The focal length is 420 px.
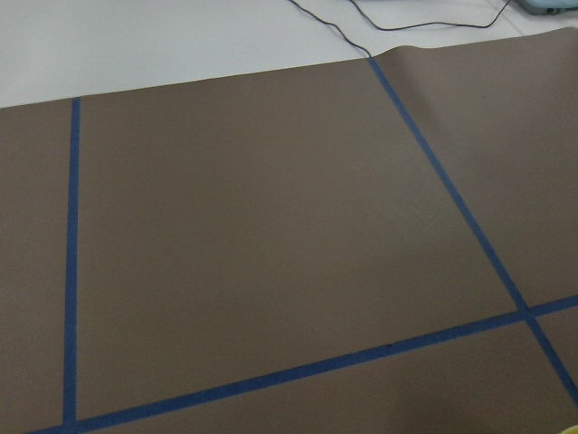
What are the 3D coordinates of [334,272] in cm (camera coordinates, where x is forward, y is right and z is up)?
(38.6, 4.2, -5.1)

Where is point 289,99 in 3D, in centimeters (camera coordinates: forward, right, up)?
(50.5, 0.0, 14.1)

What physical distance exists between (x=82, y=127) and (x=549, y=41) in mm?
615

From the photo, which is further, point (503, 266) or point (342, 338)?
point (503, 266)

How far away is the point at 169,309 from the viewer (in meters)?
0.36

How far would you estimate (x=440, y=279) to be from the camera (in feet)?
1.26

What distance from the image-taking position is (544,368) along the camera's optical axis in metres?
0.34

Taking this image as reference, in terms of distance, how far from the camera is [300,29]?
29.45 inches

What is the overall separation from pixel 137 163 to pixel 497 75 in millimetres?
453

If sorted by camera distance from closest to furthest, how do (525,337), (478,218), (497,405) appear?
(497,405)
(525,337)
(478,218)

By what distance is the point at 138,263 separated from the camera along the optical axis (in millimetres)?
388

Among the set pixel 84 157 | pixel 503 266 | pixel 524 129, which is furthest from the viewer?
pixel 524 129

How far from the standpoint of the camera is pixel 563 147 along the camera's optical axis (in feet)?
1.55

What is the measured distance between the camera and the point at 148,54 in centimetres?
70.3

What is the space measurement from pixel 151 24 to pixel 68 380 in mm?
631

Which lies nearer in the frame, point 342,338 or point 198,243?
point 342,338

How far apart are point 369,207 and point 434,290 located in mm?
102

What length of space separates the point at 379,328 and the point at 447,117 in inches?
10.74

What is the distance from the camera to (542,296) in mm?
377

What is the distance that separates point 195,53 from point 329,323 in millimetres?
536

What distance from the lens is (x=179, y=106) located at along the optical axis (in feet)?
1.63

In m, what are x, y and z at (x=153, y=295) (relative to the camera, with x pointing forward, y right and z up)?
(0.372, -0.120, -0.070)

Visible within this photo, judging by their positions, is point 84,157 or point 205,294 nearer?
point 205,294
